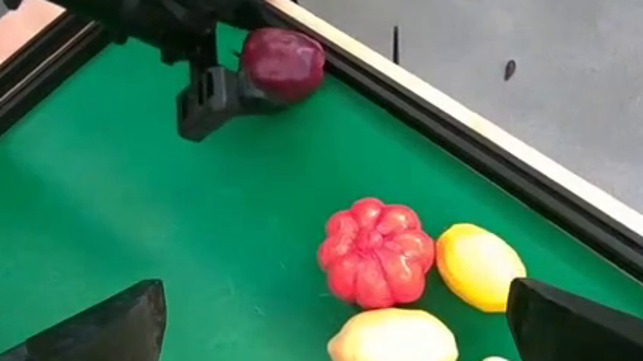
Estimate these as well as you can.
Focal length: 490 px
nearer the camera? the yellow lemon seen at 481,268 or the point at 62,136
Format: JSON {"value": "yellow lemon seen at 481,268"}
How far is the pale yellow potato seen at 393,351 from me, looking through this camera, in meters? Format: JSON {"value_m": 0.300}
For this image, determine the depth of the point at 565,101. Use meters. Format: JSON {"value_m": 1.402}
What's the depth of the ribbed red tomato seen at 377,254 in this frame, in meters? Format: JSON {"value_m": 0.328}
I want the one farther from the camera, the point at 518,214 or the point at 426,87. Format: JSON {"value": "point at 426,87"}
the point at 440,53 or the point at 160,142 nearer to camera
Format: JSON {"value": "point at 160,142"}
